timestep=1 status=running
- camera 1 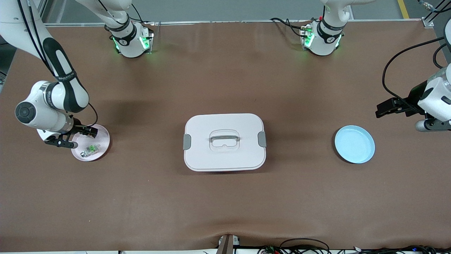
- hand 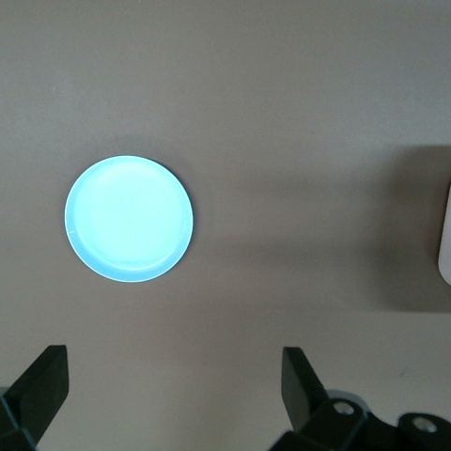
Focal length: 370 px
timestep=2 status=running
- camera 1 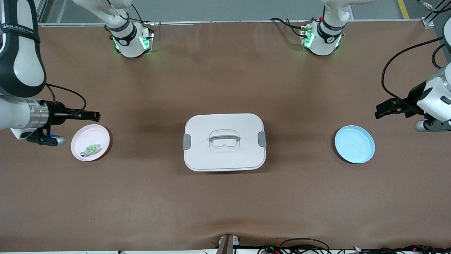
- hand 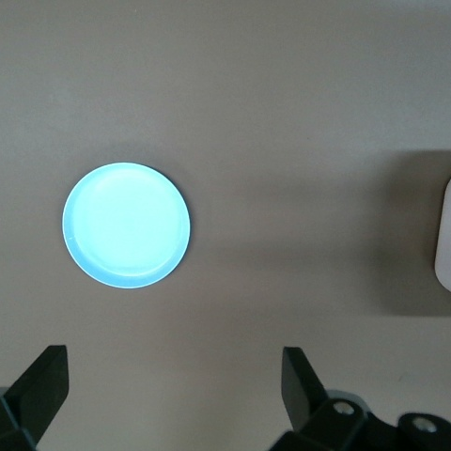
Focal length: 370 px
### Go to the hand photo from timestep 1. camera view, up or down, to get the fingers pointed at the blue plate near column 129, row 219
up

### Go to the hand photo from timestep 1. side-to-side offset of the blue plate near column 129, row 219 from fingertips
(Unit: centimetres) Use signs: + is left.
9.1

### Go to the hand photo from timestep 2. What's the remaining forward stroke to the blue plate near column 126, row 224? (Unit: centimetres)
38.3

